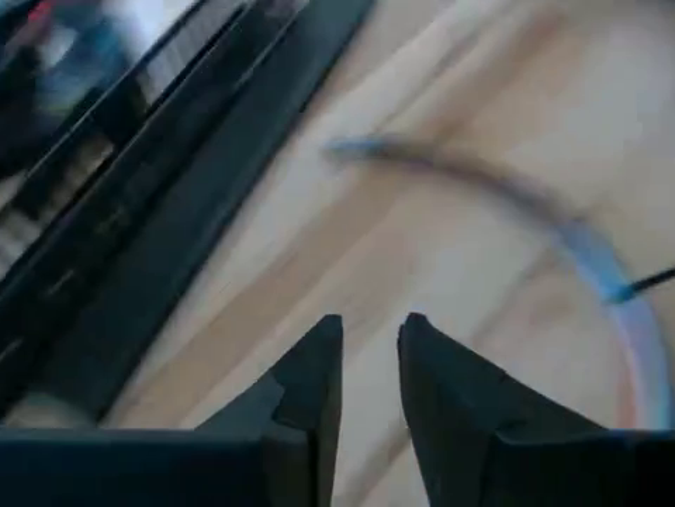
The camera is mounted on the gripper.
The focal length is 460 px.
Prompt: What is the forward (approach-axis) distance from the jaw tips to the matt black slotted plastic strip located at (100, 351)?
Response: 10.9cm from the fingertips.

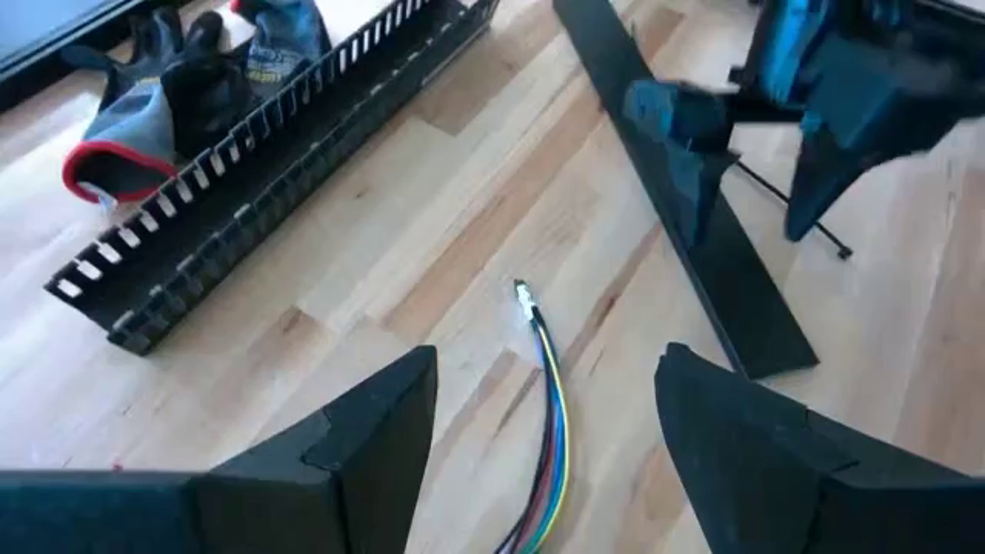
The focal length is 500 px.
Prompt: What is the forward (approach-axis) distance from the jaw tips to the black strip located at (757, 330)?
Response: 20.1cm from the fingertips.

